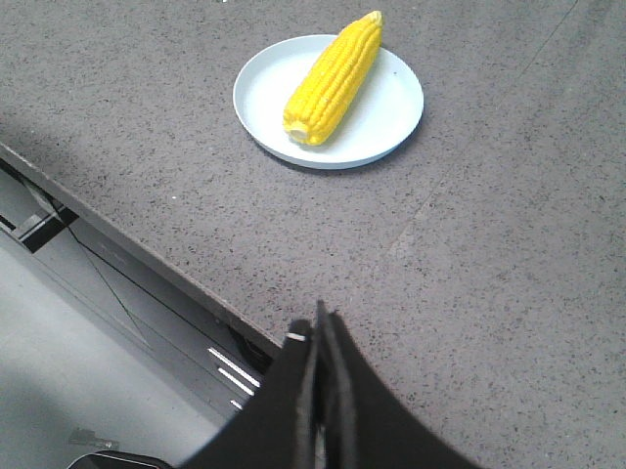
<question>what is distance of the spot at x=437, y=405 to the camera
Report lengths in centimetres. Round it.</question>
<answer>Estimated at 32 cm.</answer>
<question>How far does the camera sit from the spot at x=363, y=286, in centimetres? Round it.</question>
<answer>Around 37 cm.</answer>
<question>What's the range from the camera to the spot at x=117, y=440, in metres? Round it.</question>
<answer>Depth: 1.01 m.</answer>
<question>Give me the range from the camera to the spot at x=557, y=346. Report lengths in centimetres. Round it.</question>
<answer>Its depth is about 35 cm.</answer>
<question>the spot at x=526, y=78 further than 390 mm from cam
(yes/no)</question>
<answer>yes</answer>
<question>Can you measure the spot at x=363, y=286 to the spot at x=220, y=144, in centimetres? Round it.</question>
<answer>The distance is about 19 cm.</answer>
